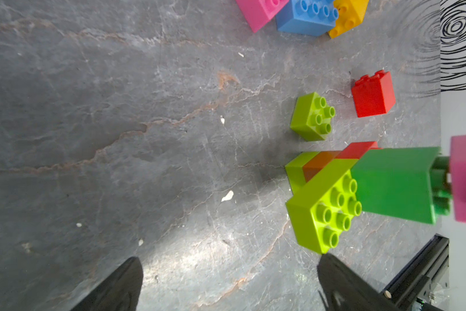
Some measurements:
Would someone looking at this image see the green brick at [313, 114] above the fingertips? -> yes
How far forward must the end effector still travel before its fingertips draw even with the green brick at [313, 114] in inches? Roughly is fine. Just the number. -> 4
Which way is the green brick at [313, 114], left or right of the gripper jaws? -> right
